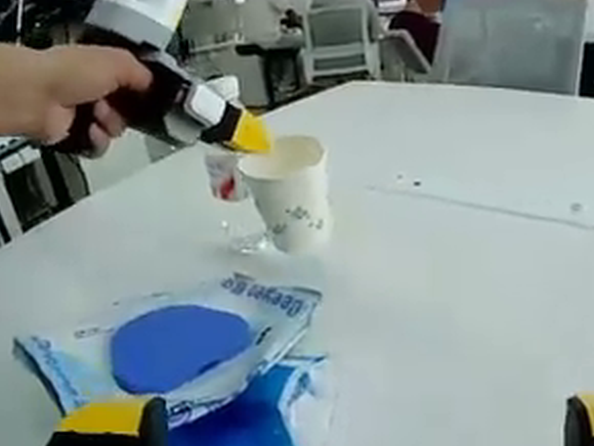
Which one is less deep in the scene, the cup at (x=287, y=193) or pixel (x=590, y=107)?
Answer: The cup at (x=287, y=193)
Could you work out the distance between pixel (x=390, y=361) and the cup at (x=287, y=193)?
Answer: 5.9 inches
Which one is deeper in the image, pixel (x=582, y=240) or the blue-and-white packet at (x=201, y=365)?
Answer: Pixel (x=582, y=240)
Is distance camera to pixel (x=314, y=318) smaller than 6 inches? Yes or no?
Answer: No
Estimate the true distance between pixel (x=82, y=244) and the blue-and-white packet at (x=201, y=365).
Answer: 14.4 inches
